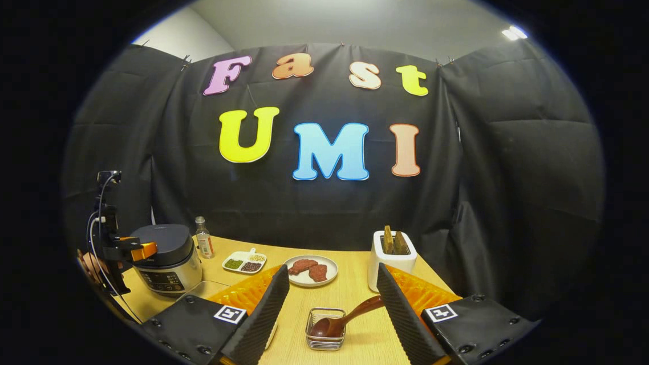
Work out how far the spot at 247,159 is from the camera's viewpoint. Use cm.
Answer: 83.9 centimetres
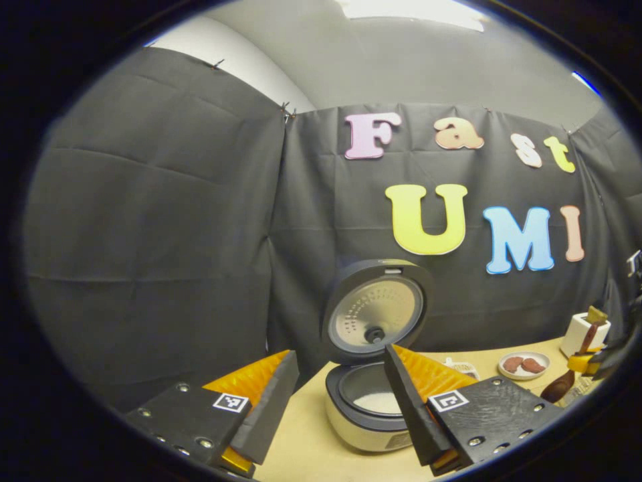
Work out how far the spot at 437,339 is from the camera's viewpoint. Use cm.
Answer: 68.7 centimetres
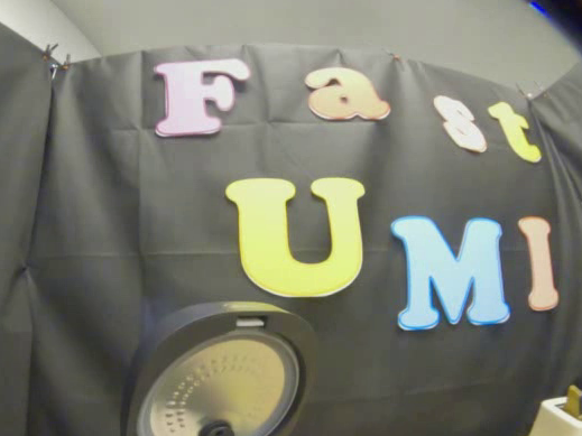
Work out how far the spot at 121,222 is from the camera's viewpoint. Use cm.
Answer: 81.5 centimetres
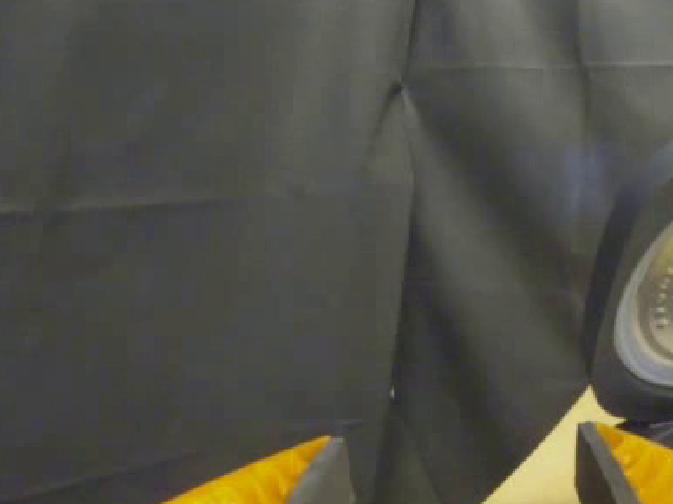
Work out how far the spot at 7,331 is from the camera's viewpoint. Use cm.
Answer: 56.2 centimetres
